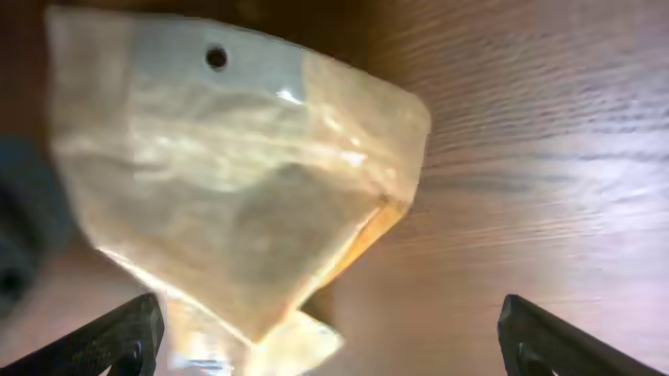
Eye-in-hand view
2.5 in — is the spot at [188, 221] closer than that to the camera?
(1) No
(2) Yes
(1)
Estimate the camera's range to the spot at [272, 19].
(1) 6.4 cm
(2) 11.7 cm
(2)
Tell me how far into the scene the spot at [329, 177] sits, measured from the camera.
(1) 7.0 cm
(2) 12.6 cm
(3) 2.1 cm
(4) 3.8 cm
(2)
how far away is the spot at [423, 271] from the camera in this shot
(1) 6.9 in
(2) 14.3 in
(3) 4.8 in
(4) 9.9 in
(1)
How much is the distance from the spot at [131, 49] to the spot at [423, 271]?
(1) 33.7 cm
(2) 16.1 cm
(2)
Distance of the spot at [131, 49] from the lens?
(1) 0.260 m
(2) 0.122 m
(2)
